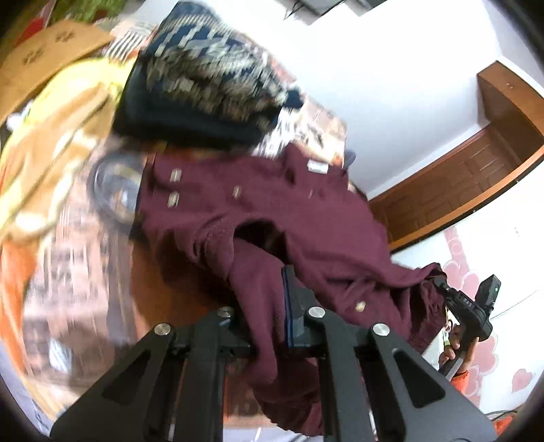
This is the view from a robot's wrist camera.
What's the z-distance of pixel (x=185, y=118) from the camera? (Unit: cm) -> 25.3 cm, roughly.
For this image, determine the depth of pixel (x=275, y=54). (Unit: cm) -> 111.8 cm from the camera.
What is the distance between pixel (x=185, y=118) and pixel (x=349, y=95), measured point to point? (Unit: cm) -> roughly 157.7 cm
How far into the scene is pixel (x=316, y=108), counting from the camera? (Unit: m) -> 0.754 m or so.
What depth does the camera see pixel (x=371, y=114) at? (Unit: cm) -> It's 148.8 cm away.
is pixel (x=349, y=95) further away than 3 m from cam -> No
